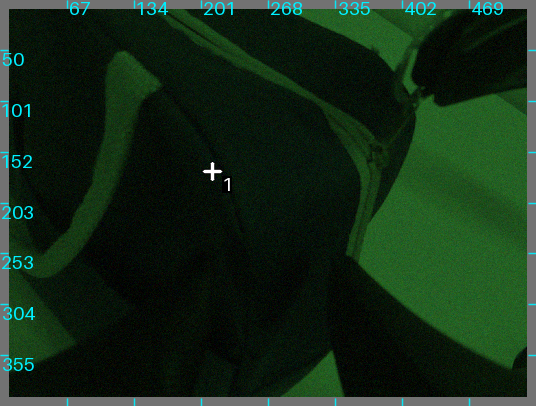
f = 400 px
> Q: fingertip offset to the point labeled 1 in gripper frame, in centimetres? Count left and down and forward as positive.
(+1.7, -4.0, -0.2)
